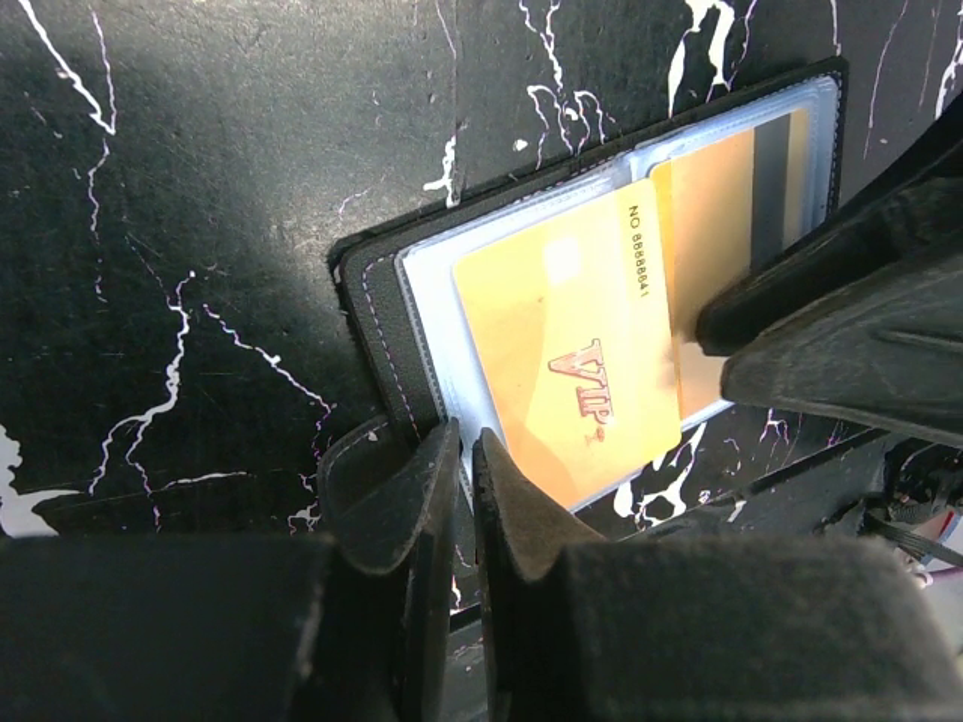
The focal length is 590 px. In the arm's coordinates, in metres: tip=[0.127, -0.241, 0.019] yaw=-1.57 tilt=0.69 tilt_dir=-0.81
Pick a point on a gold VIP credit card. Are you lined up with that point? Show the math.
Gold VIP credit card: at (580, 354)
Where the gripper would land if lowered straight down: (450, 428)
Error right in the picture ≈ 0.035 m
Error up in the picture ≈ 0.016 m
Picture right, in the arm's axes = (cos(yaw), sin(yaw)) = (cos(-1.57), sin(-1.57)) = (0.001, -1.000)
Picture up, in the arm's axes = (-sin(yaw), cos(yaw)) = (1.000, 0.001)
Move = error right · picture right + error up · picture up = 0.035 · (0.001, -1.000) + 0.016 · (1.000, 0.001) = (0.016, -0.035) m
New position = tip + move = (0.127, -0.241) + (0.016, -0.035) = (0.143, -0.276) m
Length of the move = √(0.016² + (-0.035)²) = 0.038 m
Lined up (within 0.02 m)? 0.038 ≥ 0.02, so no
